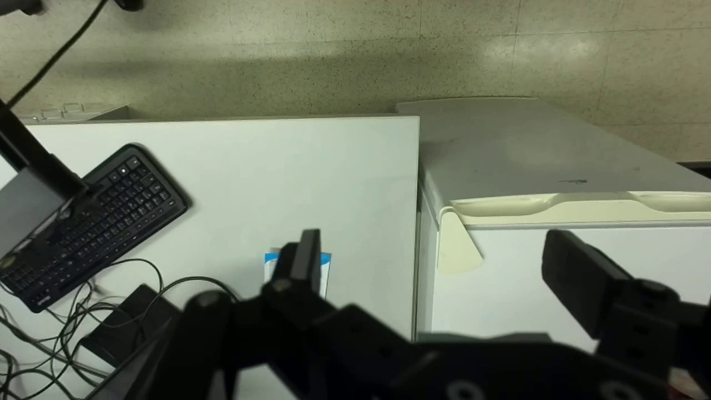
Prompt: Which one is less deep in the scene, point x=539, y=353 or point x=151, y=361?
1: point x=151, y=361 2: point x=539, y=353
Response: 2

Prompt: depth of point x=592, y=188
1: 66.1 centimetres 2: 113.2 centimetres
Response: 1

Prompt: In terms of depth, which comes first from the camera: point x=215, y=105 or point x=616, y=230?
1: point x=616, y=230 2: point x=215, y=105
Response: 1

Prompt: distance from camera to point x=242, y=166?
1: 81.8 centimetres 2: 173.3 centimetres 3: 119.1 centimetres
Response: 1

